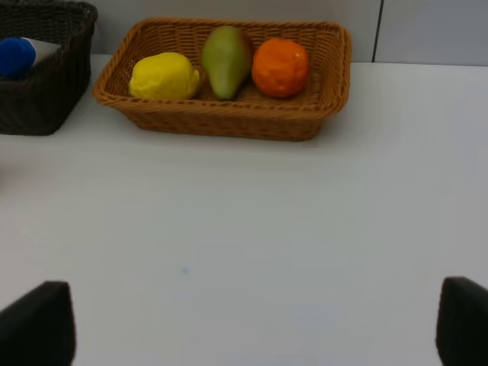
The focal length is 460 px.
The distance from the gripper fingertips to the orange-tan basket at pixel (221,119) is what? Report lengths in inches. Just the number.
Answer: 17.1
